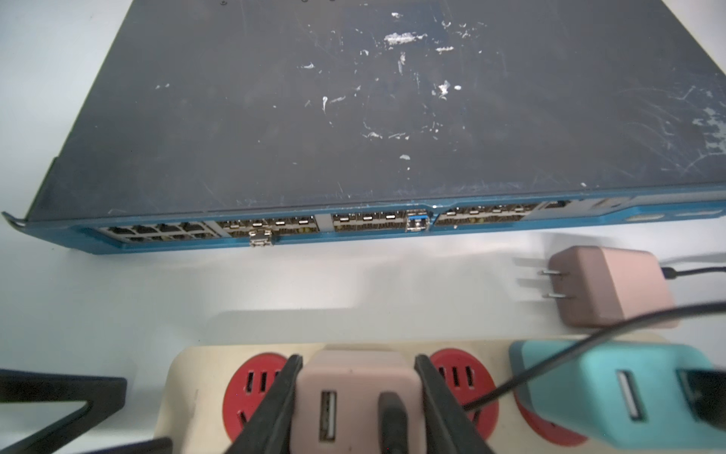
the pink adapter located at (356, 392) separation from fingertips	1.9 centimetres
